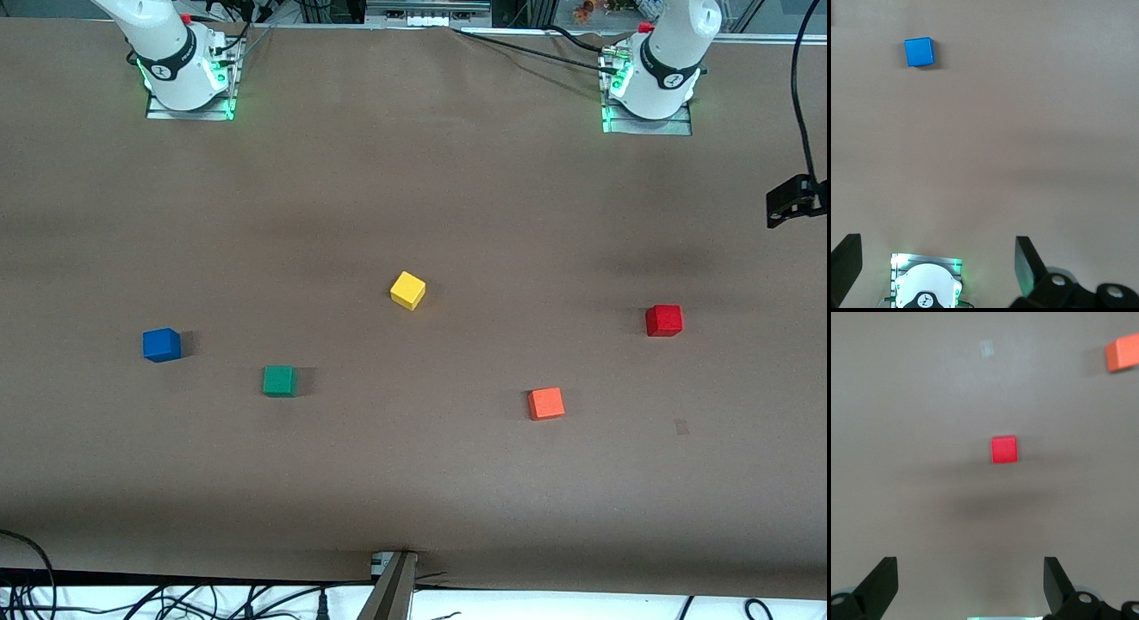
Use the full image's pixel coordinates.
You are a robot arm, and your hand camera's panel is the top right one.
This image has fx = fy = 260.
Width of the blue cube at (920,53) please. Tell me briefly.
About 57 mm.
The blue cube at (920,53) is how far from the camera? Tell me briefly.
Approximately 510 mm.
